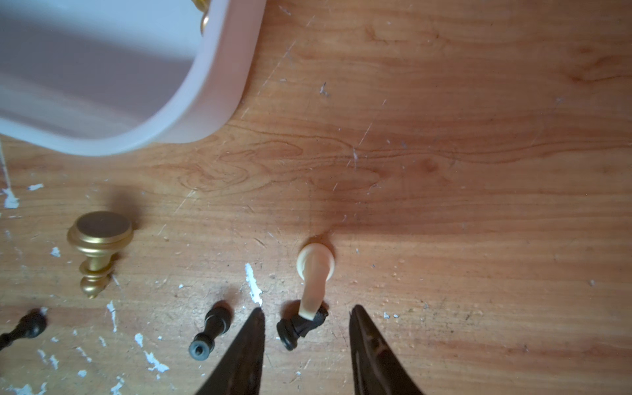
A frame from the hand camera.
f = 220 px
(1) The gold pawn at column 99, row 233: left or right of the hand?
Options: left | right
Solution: left
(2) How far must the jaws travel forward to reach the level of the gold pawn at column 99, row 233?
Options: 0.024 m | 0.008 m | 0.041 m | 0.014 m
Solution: 0.041 m
